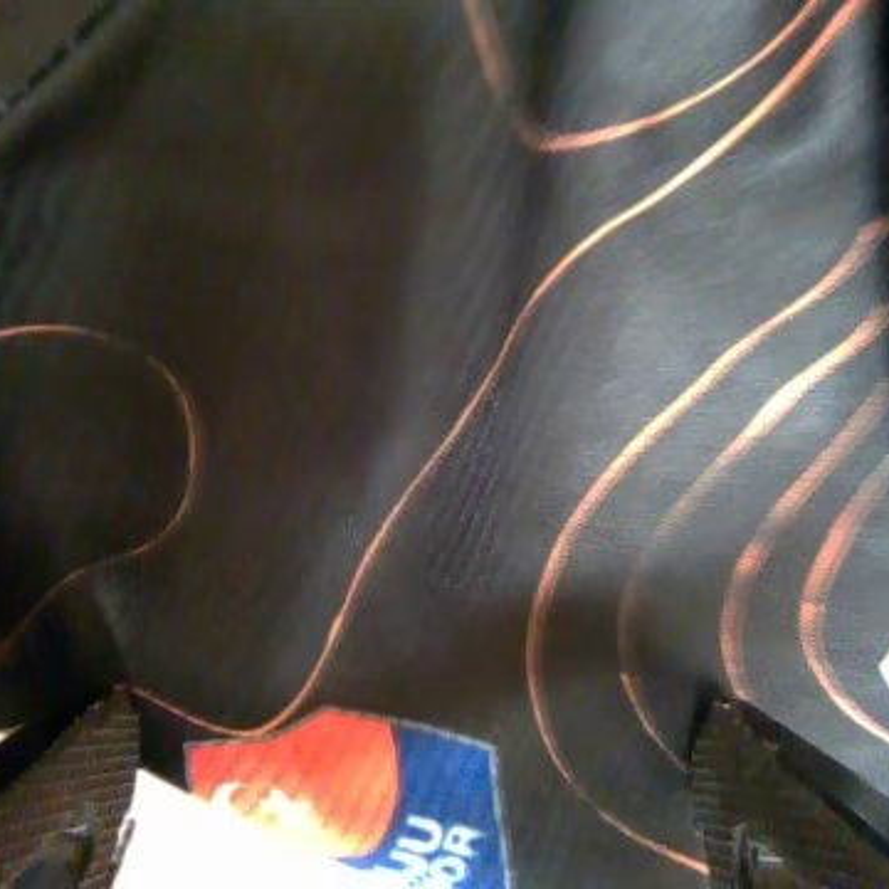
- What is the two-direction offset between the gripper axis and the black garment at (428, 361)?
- Right: 0.2 centimeters and up: 4.3 centimeters
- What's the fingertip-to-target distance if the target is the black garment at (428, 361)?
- Around 4.4 centimeters
